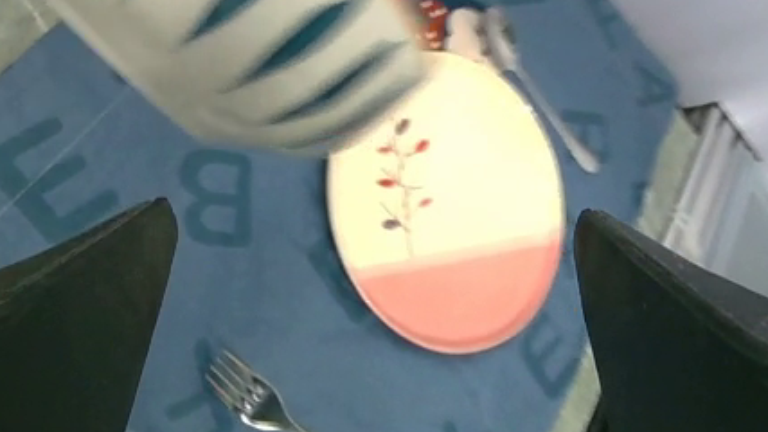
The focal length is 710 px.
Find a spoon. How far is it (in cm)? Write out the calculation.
Location: (495, 26)
Edge pixels: (482, 12), (582, 168)
Size in the image = sqrt((582 - 482)^2 + (168 - 12)^2) = 185 px
True size: about 15.7 cm
Depth = focal length * true size / size in the image = 710 * 15.7 / 185 = 60.3 cm
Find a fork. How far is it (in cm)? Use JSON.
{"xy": [247, 395], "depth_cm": 38.9}
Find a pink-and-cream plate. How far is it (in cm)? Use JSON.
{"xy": [446, 198], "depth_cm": 49.6}
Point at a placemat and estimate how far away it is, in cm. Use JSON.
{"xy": [60, 144], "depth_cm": 36.1}
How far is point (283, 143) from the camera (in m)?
0.167
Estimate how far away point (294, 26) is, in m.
0.141
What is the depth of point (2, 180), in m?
0.343
